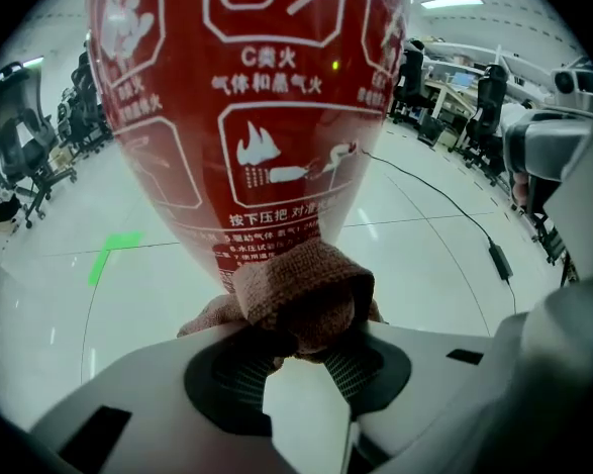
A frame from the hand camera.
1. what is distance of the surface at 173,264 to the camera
Depth: 0.221 m.
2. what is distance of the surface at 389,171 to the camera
Depth: 0.503 m.
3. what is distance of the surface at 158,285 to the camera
Depth: 0.193 m.
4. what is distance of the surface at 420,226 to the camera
Depth: 0.329 m.
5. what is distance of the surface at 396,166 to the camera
Depth: 0.546 m.
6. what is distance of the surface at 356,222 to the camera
Depth: 0.317 m.
